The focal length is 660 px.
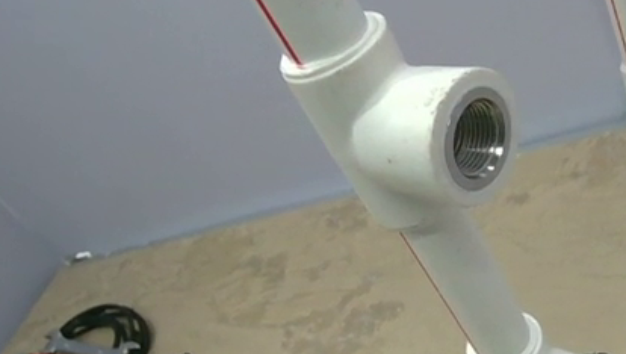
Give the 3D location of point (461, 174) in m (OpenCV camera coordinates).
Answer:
(0.040, -0.001, 0.174)

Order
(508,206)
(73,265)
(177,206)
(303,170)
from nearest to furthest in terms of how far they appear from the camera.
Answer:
(508,206), (303,170), (177,206), (73,265)

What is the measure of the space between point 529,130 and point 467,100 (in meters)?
0.54

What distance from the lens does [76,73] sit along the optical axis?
806 millimetres

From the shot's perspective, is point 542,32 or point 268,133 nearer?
point 542,32

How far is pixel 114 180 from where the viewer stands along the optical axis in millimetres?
906

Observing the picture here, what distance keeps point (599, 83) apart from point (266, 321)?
40.3 centimetres

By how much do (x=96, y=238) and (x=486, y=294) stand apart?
852 millimetres

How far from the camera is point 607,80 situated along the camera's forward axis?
622 mm

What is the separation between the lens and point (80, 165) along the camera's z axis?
2.976ft

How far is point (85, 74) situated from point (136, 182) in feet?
0.52

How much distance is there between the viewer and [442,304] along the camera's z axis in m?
0.55

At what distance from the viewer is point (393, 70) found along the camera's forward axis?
0.19 meters

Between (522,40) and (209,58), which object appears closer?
(522,40)

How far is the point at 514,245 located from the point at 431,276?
0.35m

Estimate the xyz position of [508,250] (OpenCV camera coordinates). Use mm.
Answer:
(171, 63, 554)

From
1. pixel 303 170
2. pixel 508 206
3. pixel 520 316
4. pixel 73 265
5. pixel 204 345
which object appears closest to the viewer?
pixel 520 316

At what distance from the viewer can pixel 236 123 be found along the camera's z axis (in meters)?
0.79

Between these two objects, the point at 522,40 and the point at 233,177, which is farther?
the point at 233,177

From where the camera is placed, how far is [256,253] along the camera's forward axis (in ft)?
2.50

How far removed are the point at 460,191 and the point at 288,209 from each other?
2.122 feet

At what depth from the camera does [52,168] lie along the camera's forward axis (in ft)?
3.04

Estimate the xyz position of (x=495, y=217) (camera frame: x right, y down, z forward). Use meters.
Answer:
(0.170, 0.037, 0.595)
